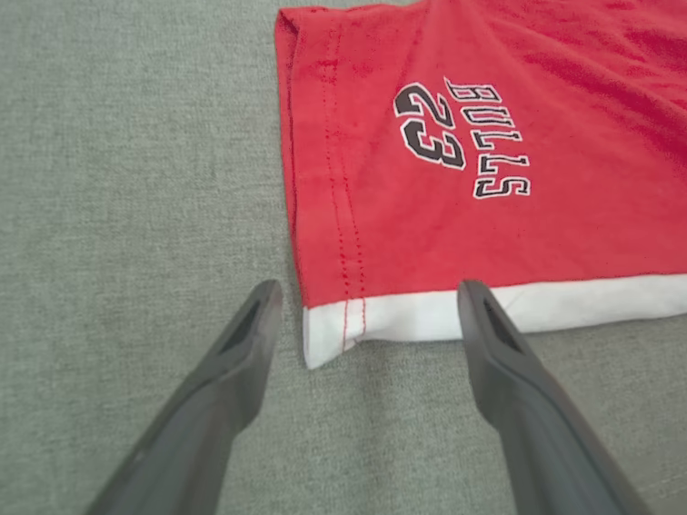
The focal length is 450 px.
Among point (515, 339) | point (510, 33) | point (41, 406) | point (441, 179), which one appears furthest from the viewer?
point (510, 33)

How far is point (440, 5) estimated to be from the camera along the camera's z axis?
0.662 ft

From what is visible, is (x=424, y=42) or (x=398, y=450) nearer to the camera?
(x=398, y=450)

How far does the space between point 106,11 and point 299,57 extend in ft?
0.259

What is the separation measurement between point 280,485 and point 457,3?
0.216 m

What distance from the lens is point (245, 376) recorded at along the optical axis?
83 mm

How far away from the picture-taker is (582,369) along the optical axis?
160 mm

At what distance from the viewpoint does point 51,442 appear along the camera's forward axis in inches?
4.60

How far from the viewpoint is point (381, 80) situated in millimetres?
173

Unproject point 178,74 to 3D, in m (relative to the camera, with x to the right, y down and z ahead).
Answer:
(-0.061, -0.067, 0.162)

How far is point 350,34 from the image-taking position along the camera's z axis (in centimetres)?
17.3

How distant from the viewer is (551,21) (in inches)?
8.56

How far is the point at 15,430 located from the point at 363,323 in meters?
0.094

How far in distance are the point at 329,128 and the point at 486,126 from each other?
6.9 centimetres

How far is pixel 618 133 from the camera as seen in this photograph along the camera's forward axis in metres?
0.199

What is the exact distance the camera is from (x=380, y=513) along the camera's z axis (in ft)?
0.430

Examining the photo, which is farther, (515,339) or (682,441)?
(682,441)

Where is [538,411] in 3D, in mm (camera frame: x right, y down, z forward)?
(30, 24, 69)

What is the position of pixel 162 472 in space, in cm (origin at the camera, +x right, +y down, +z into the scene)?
(-2.6, 3.0, 6.3)

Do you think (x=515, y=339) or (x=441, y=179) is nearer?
(x=515, y=339)

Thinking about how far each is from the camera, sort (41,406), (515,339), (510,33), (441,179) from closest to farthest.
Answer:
(515,339), (41,406), (441,179), (510,33)

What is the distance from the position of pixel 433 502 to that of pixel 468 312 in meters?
0.076

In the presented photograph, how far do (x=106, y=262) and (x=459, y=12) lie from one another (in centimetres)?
18.6
